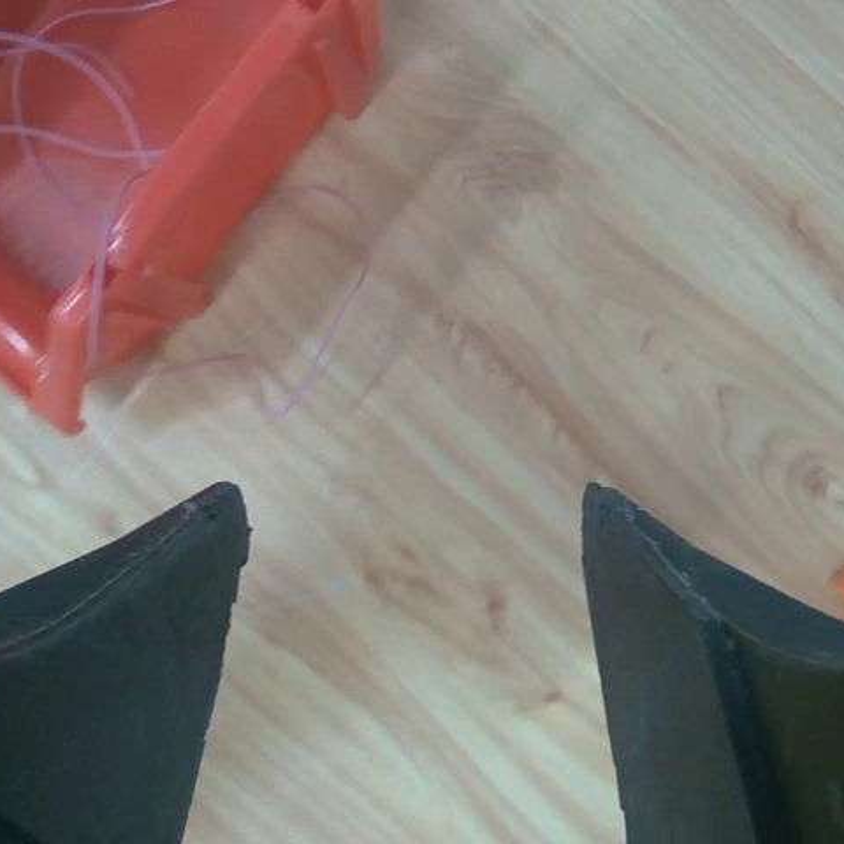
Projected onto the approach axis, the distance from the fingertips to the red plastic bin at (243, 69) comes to 11 cm.
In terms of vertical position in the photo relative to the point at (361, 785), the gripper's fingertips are further up.
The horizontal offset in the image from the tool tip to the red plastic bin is 4 cm left.
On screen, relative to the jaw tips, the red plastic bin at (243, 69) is higher.
